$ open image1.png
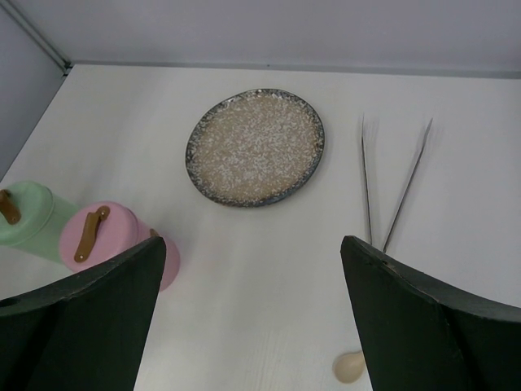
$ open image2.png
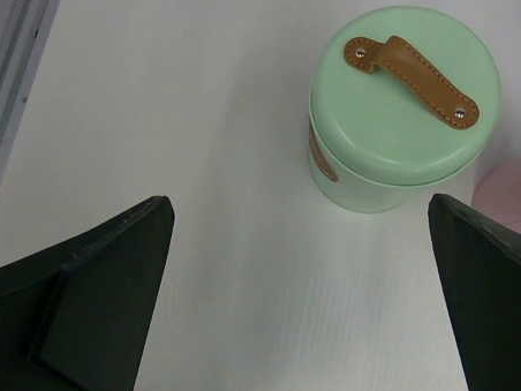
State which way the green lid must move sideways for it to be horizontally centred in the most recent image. left
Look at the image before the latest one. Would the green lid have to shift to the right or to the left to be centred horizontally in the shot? right
